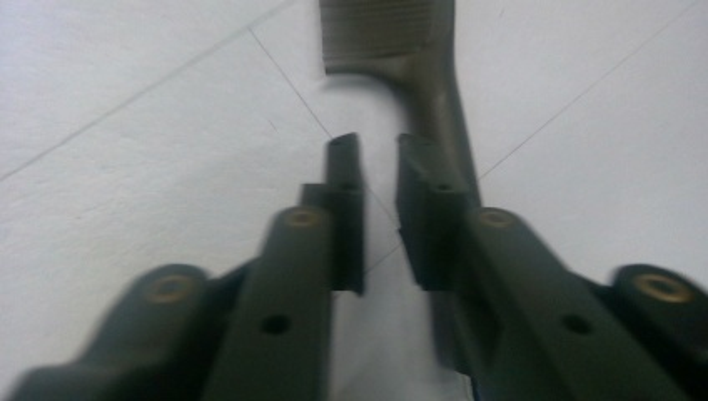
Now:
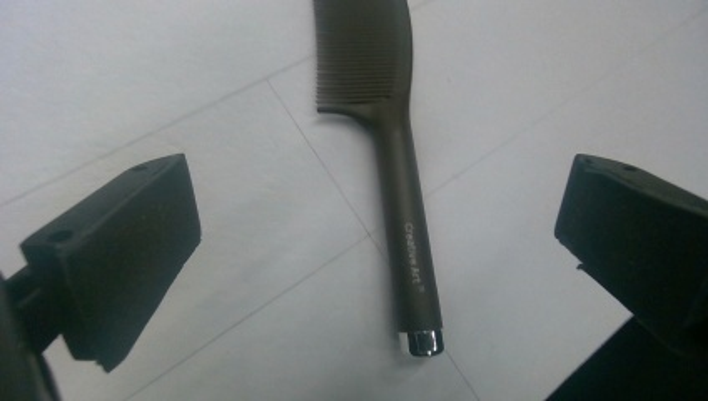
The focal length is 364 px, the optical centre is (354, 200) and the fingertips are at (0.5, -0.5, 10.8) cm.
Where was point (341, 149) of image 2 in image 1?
[360, 122]
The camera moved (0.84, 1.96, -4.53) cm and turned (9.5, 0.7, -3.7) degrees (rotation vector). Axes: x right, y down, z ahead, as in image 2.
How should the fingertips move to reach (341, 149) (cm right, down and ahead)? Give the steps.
In image 1: (360, 122)
Lens distortion: small
Corrected for the turn = (360, 122) rotated by (-9.5, -0.7, 3.7) degrees = (358, 184)
Disparity in y = 184 - 149 = 35 px
Pixels from centre = 184 - 200 = -16 px
Depth = (focal length · move down - pixels from centre · move ahead) / disparity = (364 · 1.96 - (-16) · (-4.53)) / 35 = (713.44 - 72.48) / 35 = 640.96 / 35 = 18.3 cm
Right of the camera = (x - centre x) · depth / focal length = (341 - 354) · 18.3 / 364 = -0.7 cm
Down from the camera = (y - centre y) · depth / focal length = (149 - 200) · 18.3 / 364 = -2.6 cm
From the fingertips = (right, down, depth) - fingertips = (-0.7, -2.6, 18.3) - (0.5, -0.5, 10.8) = (-1.2, -2.1, 7.5) cm
Between the fingers? no
